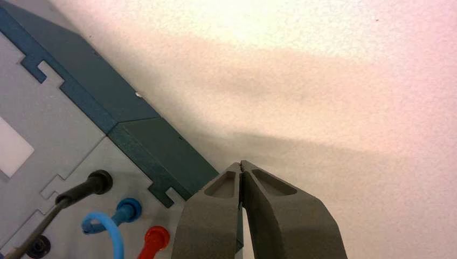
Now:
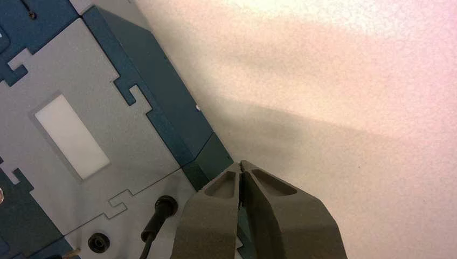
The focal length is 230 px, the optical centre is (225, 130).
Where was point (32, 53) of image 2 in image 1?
out of view
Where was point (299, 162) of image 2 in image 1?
hidden
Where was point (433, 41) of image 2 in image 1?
[334, 62]
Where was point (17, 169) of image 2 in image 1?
out of view
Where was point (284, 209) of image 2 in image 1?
on the gripper
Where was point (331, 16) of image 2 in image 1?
[240, 44]
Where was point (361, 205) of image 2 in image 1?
hidden
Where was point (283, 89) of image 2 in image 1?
[205, 115]
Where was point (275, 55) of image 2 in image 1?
[193, 84]
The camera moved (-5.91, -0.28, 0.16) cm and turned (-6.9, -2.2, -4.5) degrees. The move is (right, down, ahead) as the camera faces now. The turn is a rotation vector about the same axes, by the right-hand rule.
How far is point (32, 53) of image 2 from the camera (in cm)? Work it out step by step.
In image 1: out of view, so can't triangulate
Depth: about 12.3 cm
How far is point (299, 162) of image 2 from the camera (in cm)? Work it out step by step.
In image 1: hidden, so can't triangulate
Depth: about 21.4 cm
